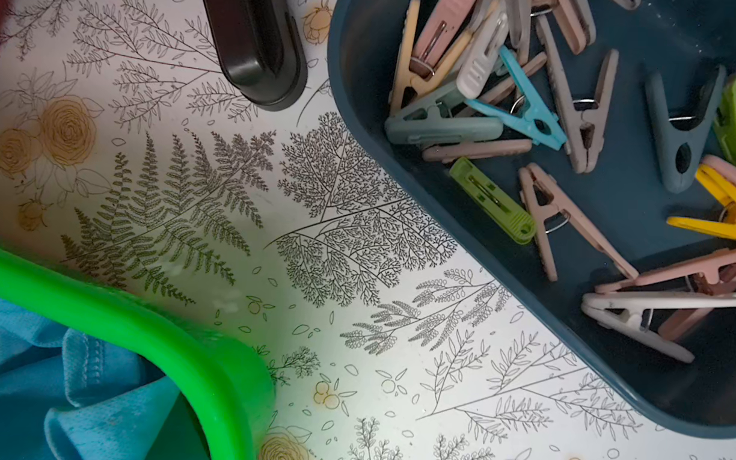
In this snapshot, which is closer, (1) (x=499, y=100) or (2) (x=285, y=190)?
(1) (x=499, y=100)

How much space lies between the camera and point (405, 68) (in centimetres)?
21.2

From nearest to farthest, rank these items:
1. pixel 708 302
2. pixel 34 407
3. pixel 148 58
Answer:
pixel 708 302 → pixel 34 407 → pixel 148 58

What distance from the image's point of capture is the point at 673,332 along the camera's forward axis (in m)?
0.19

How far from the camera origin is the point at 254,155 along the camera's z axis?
26.1 cm

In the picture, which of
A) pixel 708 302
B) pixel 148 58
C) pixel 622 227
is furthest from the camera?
pixel 148 58

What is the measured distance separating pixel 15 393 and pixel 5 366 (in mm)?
37

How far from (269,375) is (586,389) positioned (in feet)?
0.62

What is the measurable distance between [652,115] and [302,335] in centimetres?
22.7

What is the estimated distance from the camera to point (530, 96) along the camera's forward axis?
19.5 centimetres

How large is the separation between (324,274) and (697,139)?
21.1 centimetres

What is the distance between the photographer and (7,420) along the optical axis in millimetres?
236

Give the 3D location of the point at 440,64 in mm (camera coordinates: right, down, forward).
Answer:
(40, -81, 215)

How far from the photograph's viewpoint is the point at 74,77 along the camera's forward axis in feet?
0.95

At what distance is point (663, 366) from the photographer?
0.613ft

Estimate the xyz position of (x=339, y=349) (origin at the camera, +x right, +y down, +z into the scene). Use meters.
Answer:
(-0.016, 0.068, 0.247)

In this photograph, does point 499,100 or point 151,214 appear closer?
point 499,100

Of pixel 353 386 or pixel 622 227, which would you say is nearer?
pixel 622 227

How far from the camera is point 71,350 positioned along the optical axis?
0.711ft

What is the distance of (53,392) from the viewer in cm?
24.7

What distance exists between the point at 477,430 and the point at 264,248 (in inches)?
6.48

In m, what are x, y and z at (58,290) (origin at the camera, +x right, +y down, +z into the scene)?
(-0.120, 0.023, 0.176)

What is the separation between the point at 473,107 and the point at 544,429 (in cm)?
17.3
